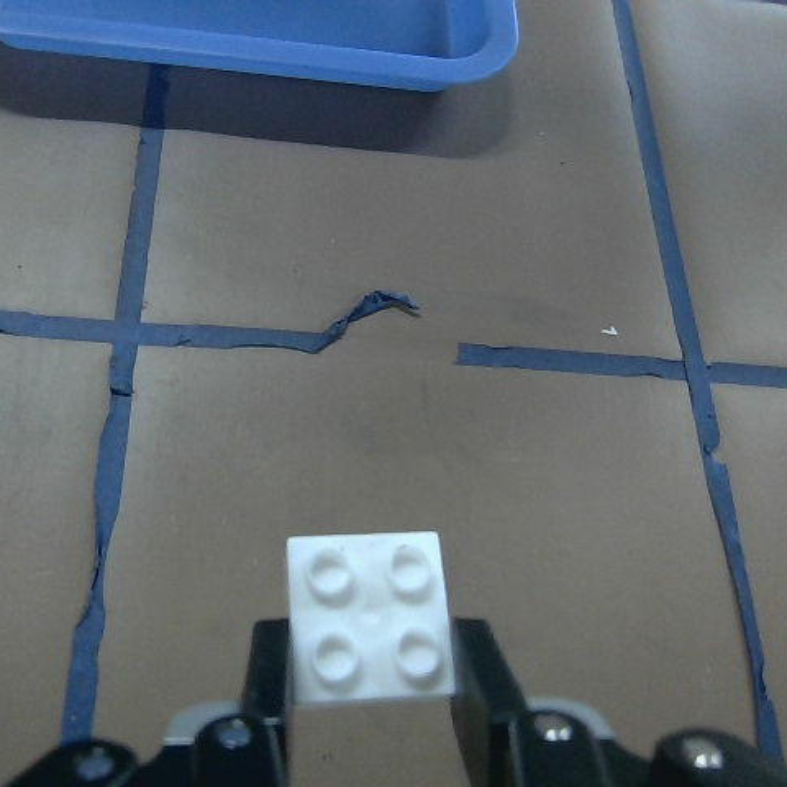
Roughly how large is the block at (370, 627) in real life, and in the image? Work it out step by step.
Physical span ≈ 3.0 cm
Edges: (366, 535), (374, 698)
Span in pixels = sqrt((374 - 366)^2 + (698 - 535)^2) = 163 px
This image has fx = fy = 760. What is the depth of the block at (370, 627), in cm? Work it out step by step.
Depth = focal length * physical span / span in pixels = 760 * 3.0 / 163 = 14.0 cm
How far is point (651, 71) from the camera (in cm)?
39.7
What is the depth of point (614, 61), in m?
0.399
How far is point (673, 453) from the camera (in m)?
0.309
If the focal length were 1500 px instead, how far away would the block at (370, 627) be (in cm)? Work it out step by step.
Depth = focal length * physical span / span in pixels = 1500 * 3.0 / 163 = 27.6 cm
